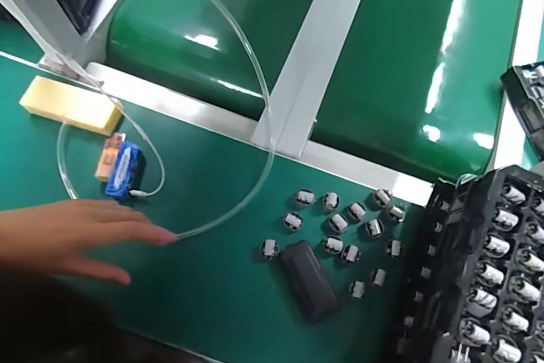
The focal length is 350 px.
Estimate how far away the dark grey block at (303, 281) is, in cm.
47.3
